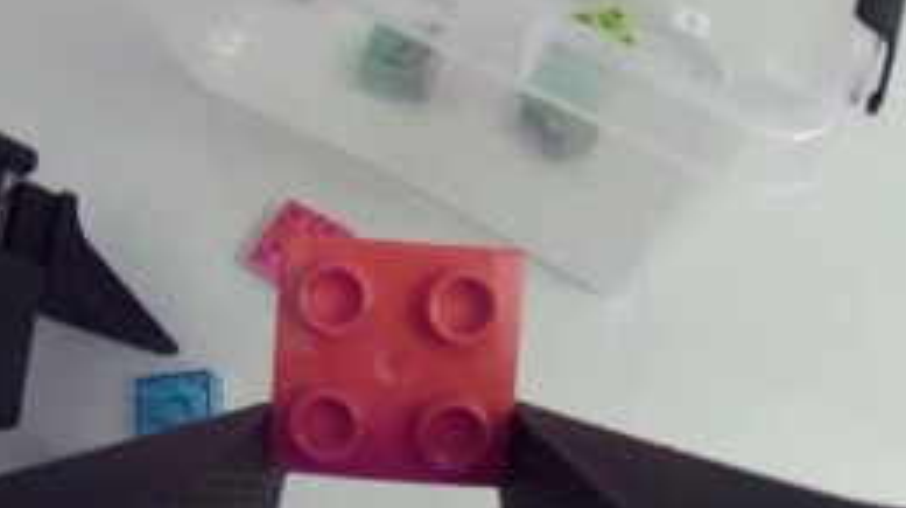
The width of the raised brick located at (404, 366) is 30 millimeters.
The estimated depth of the raised brick located at (404, 366) from the camera is 99 millimeters.
